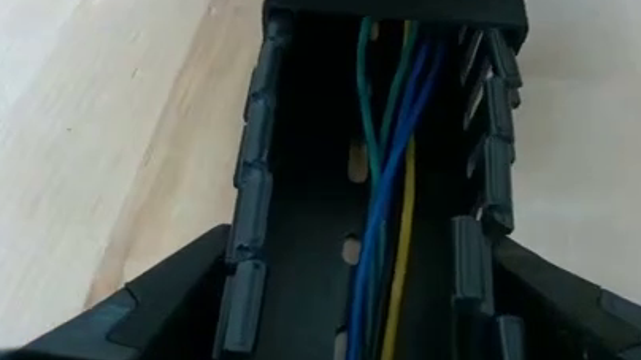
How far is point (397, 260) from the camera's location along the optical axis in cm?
10.9

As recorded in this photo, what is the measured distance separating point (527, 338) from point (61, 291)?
0.377ft

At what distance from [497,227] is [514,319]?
16 mm

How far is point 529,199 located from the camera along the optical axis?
0.475ft

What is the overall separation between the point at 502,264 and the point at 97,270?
0.10m

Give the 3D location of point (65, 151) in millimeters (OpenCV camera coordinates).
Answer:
(-81, -9, 159)

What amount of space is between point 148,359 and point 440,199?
2.95 inches

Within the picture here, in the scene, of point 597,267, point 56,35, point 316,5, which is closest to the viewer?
point 316,5

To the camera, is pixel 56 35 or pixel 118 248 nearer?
pixel 118 248

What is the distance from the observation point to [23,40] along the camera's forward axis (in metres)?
0.18

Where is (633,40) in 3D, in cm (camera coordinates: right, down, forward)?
(10.7, -4.8, 17.7)

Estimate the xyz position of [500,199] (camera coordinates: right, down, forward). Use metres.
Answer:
(0.030, 0.003, 0.088)

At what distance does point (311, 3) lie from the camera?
0.10 meters

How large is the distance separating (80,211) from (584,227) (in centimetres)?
14.1

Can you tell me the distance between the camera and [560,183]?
0.15 metres

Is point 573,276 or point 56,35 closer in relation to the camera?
point 573,276

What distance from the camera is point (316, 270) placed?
0.11 meters

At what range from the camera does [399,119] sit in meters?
0.12

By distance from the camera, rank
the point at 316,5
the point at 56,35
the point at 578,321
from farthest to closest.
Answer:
the point at 56,35
the point at 316,5
the point at 578,321

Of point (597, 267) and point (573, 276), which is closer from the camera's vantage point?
point (573, 276)

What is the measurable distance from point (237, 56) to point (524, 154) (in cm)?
9.9

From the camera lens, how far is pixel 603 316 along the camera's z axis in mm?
68

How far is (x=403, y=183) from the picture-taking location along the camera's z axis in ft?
0.37
